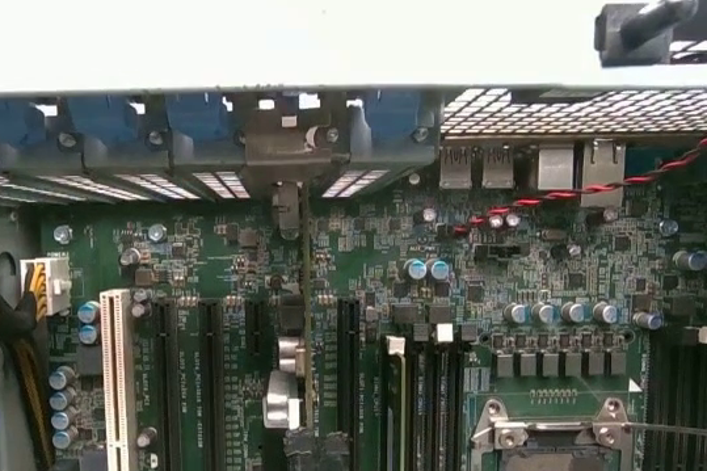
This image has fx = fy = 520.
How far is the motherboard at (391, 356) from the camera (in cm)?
23.8
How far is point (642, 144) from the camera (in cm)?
20.7
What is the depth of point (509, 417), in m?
0.24
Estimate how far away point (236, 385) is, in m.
0.23
